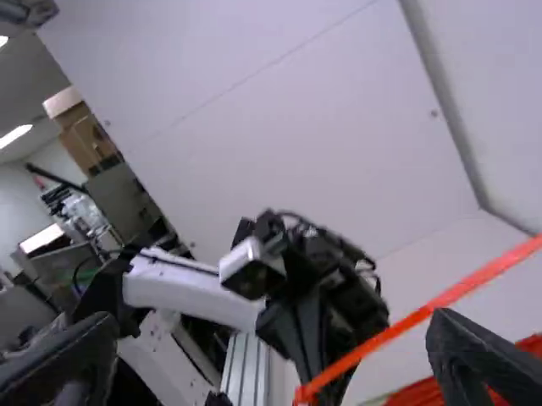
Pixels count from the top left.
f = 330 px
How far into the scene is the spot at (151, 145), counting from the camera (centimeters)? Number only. 86.2
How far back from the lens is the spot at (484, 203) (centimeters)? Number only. 90.5
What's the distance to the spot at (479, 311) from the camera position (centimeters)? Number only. 63.9
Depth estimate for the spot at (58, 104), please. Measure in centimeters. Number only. 265.4
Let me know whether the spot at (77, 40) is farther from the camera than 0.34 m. Yes.
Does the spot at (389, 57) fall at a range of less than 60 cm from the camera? No.
